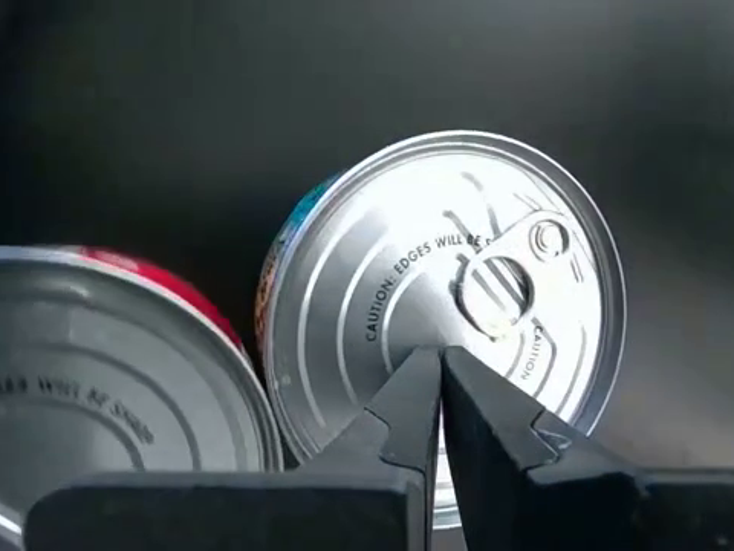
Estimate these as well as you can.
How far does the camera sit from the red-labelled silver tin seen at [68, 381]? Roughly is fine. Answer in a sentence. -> From the viewpoint of this photo, the red-labelled silver tin seen at [68, 381] is 9 cm away.
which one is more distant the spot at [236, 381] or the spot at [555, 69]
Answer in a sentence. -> Measured from the camera, the farther of the spot at [236, 381] and the spot at [555, 69] is the spot at [555, 69].
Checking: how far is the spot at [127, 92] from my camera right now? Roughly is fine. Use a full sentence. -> The camera's distance to the spot at [127, 92] comes out to 11 cm.
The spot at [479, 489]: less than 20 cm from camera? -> Yes.
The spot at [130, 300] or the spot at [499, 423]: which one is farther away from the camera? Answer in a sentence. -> Comparing the spot at [130, 300] with the spot at [499, 423], the object at greater depth is the spot at [130, 300].
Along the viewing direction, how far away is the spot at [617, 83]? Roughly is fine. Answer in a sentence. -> The camera is separated from the spot at [617, 83] by 14 cm.
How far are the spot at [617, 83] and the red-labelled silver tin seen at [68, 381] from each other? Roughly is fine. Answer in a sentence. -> The actual distance between the spot at [617, 83] and the red-labelled silver tin seen at [68, 381] is close to 16 cm.
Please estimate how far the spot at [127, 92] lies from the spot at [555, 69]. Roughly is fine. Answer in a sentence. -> The spot at [127, 92] and the spot at [555, 69] are 11 cm apart.
